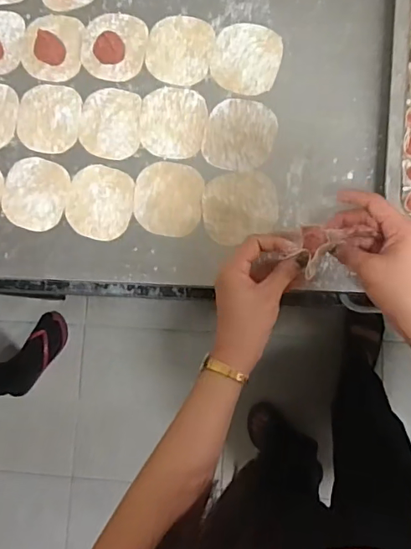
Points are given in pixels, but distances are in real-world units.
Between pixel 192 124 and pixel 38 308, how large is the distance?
1.000 m

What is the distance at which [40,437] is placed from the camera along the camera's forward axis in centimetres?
138.7

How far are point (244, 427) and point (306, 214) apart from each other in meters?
0.878

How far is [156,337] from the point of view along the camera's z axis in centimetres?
132.6

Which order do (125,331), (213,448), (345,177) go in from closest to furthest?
(213,448) < (345,177) < (125,331)

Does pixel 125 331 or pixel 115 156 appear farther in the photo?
pixel 125 331

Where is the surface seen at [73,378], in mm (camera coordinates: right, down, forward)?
(-358, 279, 1371)

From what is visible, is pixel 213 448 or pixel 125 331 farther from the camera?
pixel 125 331

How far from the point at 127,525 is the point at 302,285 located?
278 mm

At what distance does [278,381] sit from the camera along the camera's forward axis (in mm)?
1298

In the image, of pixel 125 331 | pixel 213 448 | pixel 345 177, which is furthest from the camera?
pixel 125 331

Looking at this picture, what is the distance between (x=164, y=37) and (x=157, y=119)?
102 millimetres

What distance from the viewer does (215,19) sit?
22.00 inches

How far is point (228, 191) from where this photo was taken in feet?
1.764

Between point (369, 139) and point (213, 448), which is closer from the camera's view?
point (213, 448)

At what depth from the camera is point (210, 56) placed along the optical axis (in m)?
0.555

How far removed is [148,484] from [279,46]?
0.465 meters

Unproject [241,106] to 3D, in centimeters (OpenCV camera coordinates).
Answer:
(4.1, -18.8, 54.4)

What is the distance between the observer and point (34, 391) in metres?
1.375

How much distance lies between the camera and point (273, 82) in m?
0.543

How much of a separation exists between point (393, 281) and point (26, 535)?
140.1 centimetres

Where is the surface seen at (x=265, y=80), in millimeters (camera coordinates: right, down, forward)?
(69, -218, 544)

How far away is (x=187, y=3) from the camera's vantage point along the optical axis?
567 mm
